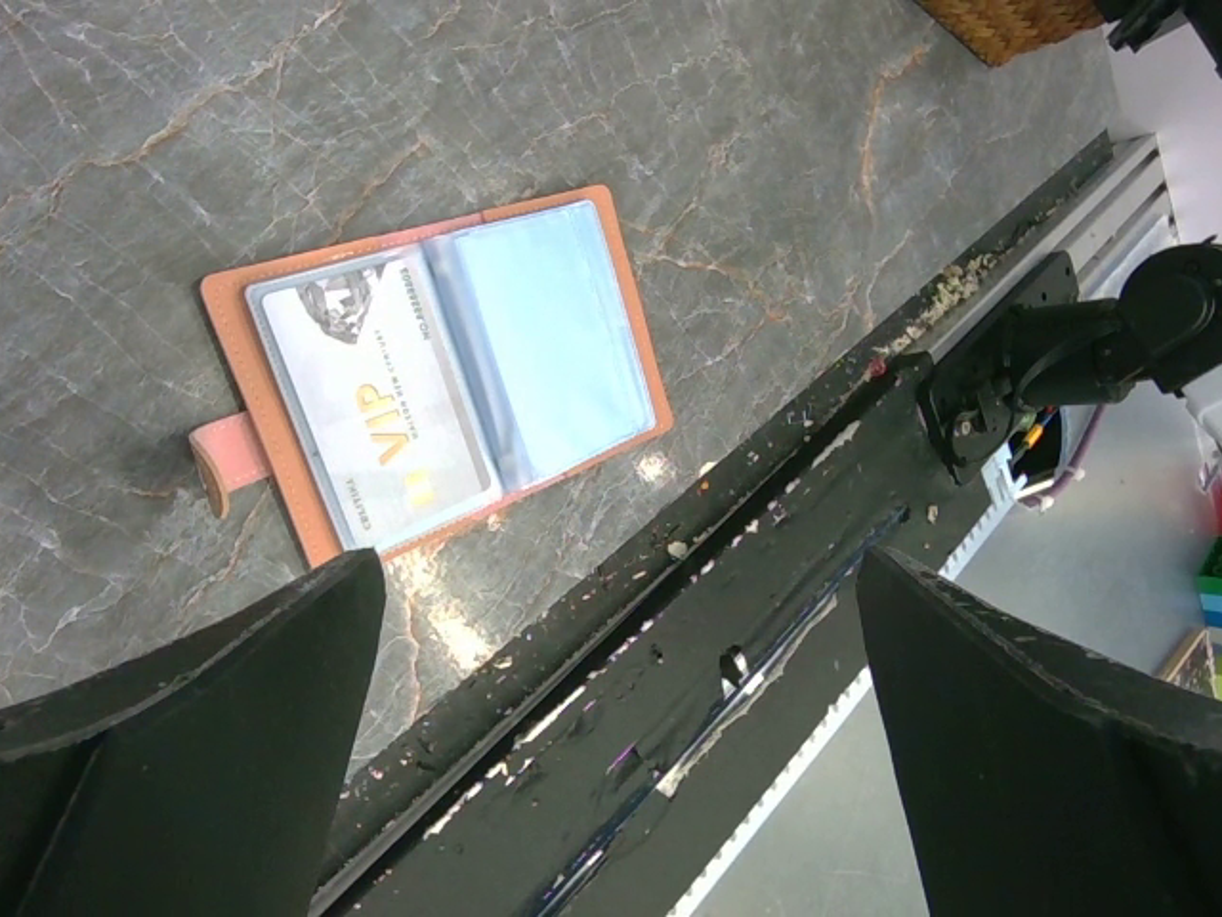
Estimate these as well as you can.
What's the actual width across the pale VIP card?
57 mm
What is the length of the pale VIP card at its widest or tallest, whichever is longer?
91 mm
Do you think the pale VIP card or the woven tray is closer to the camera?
the pale VIP card
